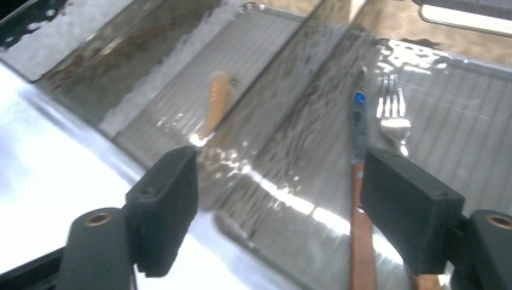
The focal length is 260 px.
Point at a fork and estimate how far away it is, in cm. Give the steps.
Position in the image: (395, 123)
Opposite edges: (380, 120), (405, 114)
Apparent size = √((405 − 380)² + (120 − 114)²) = 26 px
True size ≈ 2.3 cm
Distance = focal length × true size / apparent size = 260 × 2.3 / 26 = 23.0 cm
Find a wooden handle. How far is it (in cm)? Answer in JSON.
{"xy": [364, 274], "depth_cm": 17.5}
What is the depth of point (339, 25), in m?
0.272
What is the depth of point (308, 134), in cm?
22.6
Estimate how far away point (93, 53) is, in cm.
26.2
